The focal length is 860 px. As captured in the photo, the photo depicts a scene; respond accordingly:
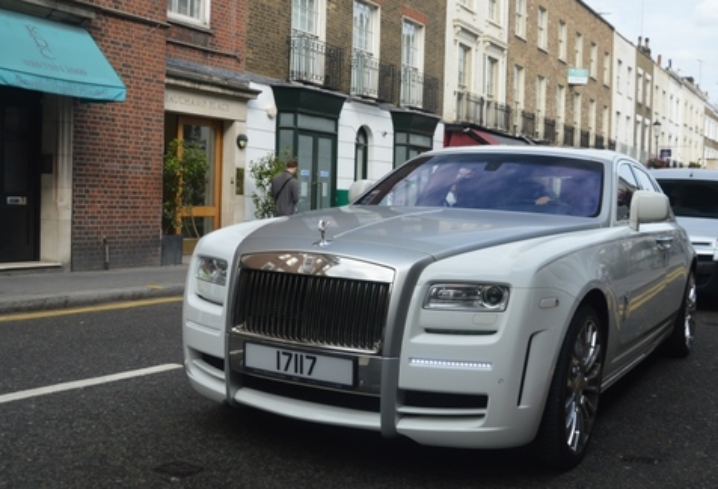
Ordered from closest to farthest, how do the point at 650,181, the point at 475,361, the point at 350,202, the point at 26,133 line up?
the point at 475,361 < the point at 350,202 < the point at 650,181 < the point at 26,133

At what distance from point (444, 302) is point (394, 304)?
221mm

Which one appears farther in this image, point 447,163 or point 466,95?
point 466,95

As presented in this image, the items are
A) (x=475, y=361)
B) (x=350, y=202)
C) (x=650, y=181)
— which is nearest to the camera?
(x=475, y=361)

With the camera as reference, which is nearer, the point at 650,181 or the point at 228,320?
the point at 228,320

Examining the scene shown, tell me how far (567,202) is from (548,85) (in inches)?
1268

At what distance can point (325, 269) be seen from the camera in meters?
3.92

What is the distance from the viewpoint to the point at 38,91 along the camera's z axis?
12.2 meters

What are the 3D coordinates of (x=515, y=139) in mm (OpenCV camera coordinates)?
(5803, -3896, 31979)

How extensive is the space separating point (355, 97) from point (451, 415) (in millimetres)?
18046

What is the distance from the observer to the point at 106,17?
1361 centimetres

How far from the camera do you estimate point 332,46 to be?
20474 millimetres

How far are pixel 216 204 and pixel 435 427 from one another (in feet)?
46.6

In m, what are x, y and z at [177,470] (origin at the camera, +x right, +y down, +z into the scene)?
(-0.84, 1.04, 4.01)

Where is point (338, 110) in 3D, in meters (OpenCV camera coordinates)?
(-0.48, -3.19, 20.65)

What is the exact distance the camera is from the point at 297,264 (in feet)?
13.1

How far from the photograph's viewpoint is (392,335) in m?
3.75

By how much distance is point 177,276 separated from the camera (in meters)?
12.9

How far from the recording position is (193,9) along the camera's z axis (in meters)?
16.5

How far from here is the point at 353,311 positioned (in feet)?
12.7

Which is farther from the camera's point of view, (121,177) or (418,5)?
(418,5)

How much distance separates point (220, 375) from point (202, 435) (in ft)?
1.51

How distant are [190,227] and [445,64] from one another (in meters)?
12.7
